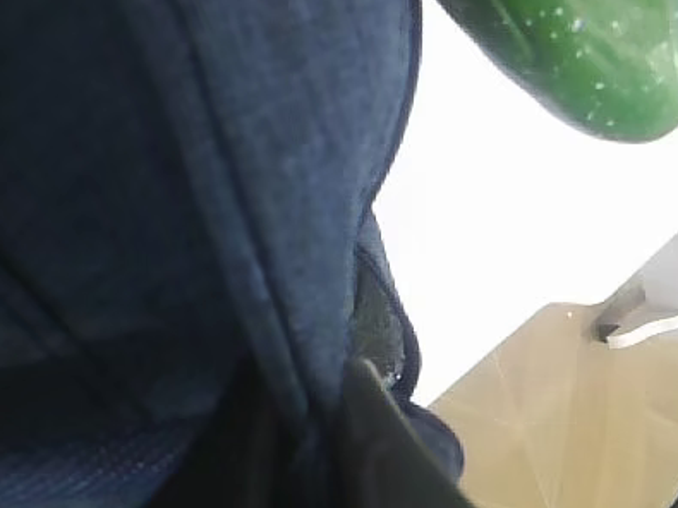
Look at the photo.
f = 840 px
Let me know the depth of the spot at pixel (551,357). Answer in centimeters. 182.1
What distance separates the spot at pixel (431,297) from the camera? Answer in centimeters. 40.6
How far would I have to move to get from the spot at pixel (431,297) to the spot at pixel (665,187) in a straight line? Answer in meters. 0.236
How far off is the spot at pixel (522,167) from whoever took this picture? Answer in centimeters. 46.1
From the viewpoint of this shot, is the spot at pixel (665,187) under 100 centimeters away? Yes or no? Yes
